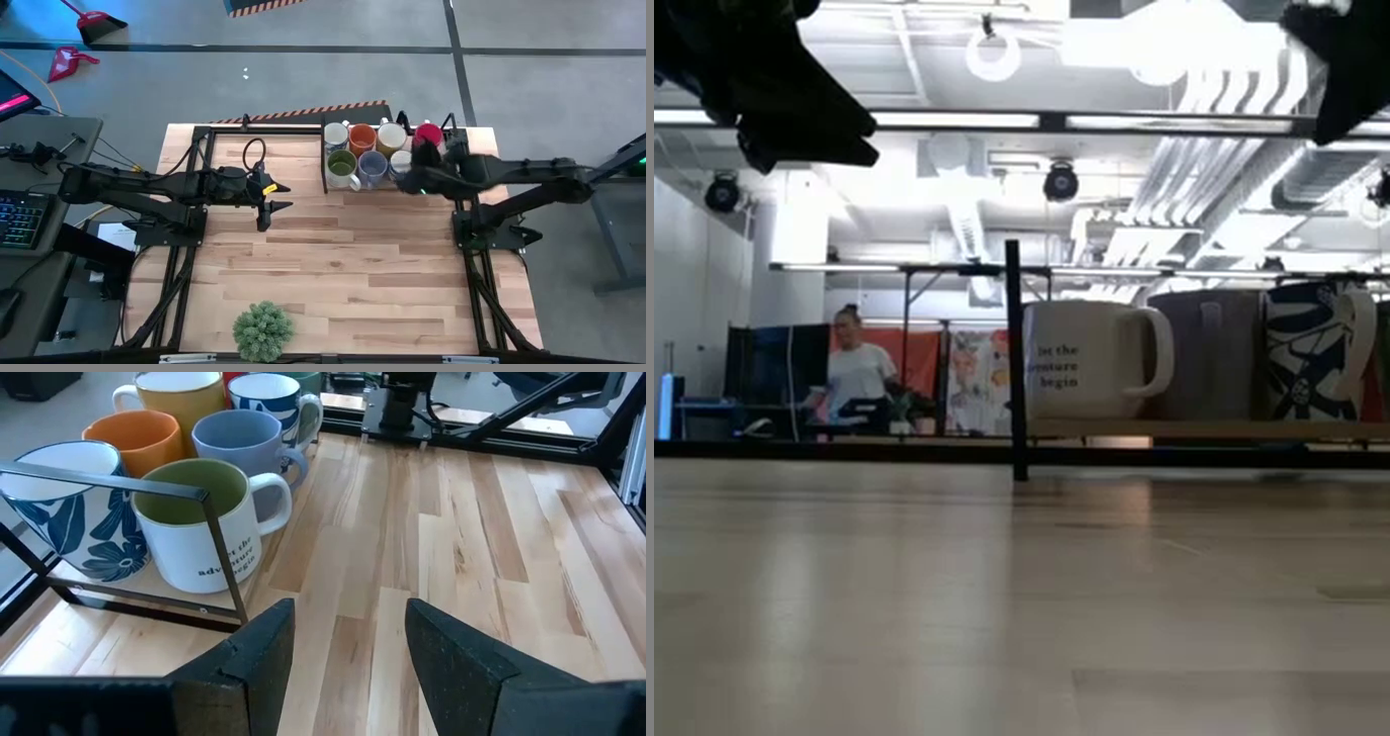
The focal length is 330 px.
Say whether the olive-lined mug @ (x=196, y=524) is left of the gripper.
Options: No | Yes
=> Yes
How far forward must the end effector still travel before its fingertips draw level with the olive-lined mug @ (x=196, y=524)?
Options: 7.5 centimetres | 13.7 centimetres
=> 13.7 centimetres
